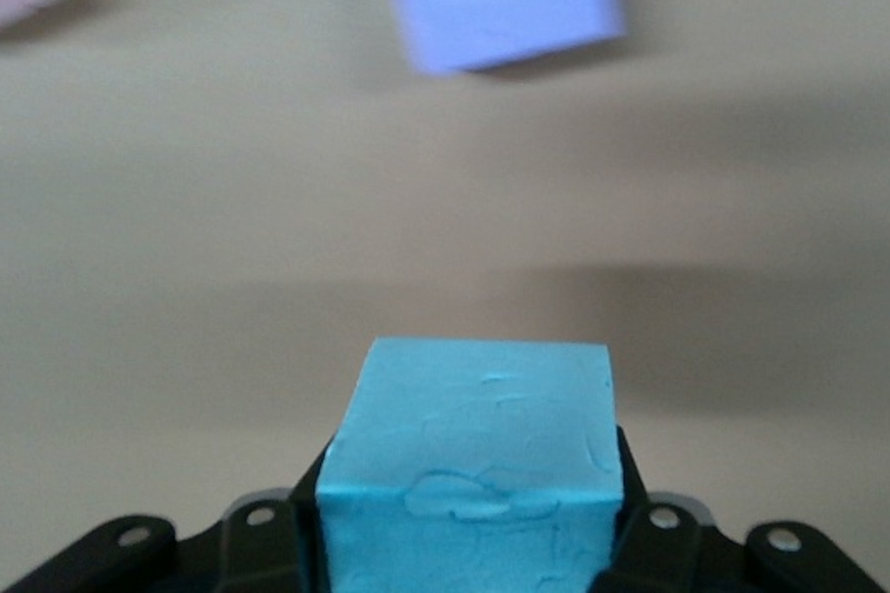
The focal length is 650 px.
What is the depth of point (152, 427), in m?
0.343
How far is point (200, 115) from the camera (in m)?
0.290
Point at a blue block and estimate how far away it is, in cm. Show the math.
Position in the image: (469, 490)
Edges: (319, 478), (620, 478)
Size in pixels = 620 - 319 = 301 px
True size ≈ 5.8 cm
Distance = focal length × true size / size in pixels = 650 × 5.8 / 301 = 12.5 cm
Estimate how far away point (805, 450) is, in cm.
30.4
